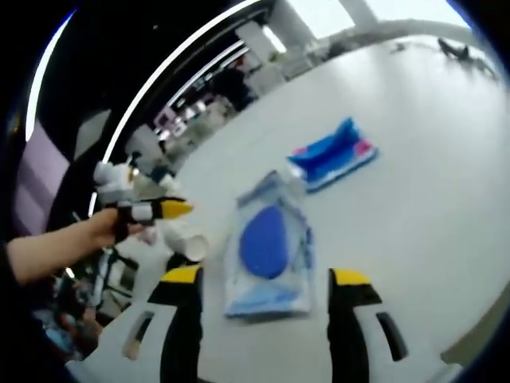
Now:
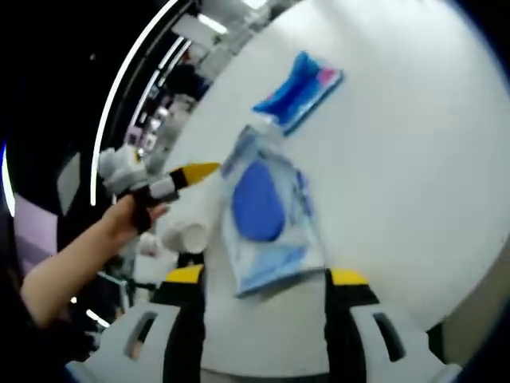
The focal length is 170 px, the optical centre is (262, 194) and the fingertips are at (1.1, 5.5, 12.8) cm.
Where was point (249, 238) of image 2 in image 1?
[248, 270]
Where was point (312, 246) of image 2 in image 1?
[305, 293]
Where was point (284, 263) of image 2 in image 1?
[276, 300]
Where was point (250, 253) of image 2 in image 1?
[247, 282]
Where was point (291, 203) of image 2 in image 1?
[296, 252]
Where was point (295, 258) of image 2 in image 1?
[287, 299]
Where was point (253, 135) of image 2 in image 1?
[276, 181]
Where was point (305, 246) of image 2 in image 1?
[298, 292]
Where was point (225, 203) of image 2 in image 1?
[234, 231]
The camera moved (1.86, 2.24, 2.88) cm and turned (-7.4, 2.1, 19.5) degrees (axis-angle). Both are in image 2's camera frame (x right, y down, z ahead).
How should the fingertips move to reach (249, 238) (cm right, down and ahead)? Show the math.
In image 1: (248, 270)
Lens distortion: too large to triangulate
Estimated depth ≈ 19.1 cm
Right of the camera ≈ -1.6 cm
Down from the camera ≈ 5.1 cm
Offset = (right, down, depth) − fingertips = (-1.6, 5.1, 19.1) − (1.1, 5.5, 12.8) = (-2.7, -0.4, 6.3) cm
Would the fingertips close on that exact spot? no
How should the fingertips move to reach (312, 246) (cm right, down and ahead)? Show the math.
In image 1: (305, 293)
Lens distortion: too large to triangulate
Estimated depth ≈ 13.9 cm
Right of the camera ≈ 4.3 cm
Down from the camera ≈ 4.5 cm
Offset = (right, down, depth) − fingertips = (4.3, 4.5, 13.9) − (1.1, 5.5, 12.8) = (3.2, -1.0, 1.1) cm
Would the fingertips close on that exact spot? maybe
